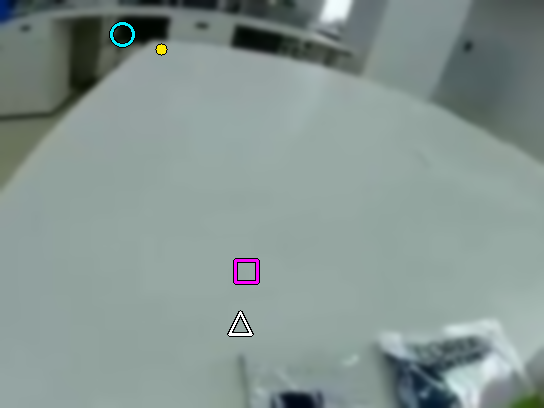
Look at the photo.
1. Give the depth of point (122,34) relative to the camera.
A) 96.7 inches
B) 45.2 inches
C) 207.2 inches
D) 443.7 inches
A
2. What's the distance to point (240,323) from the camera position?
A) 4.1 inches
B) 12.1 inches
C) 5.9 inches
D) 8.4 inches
C
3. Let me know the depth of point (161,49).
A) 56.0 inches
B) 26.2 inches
B
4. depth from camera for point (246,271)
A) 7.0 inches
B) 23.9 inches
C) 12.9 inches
A
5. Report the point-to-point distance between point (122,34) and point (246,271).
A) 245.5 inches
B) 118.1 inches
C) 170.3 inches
B
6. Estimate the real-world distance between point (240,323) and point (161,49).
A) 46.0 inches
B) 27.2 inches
B
